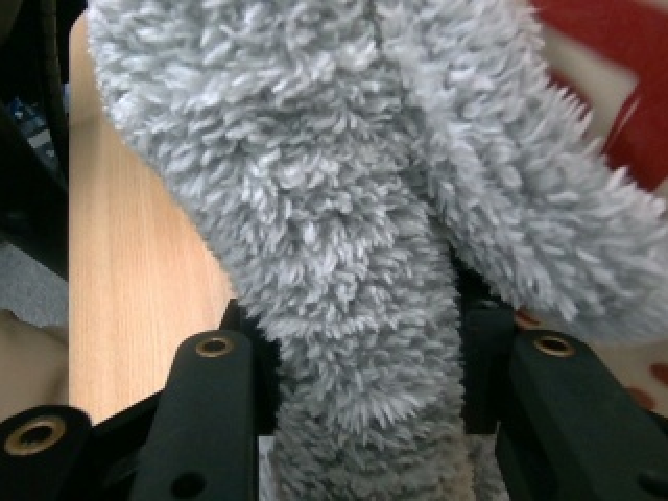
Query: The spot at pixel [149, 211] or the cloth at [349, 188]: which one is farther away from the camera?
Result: The spot at pixel [149, 211].
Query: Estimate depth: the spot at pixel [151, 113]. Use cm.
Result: Depth: 6.8 centimeters.
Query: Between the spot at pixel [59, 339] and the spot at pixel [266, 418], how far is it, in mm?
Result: Estimated: 207 millimeters.
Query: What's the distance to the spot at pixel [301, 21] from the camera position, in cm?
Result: 6.4 centimeters from the camera.
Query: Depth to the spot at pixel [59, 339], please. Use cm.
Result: About 23.8 centimeters.
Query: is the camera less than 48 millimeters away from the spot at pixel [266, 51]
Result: nope
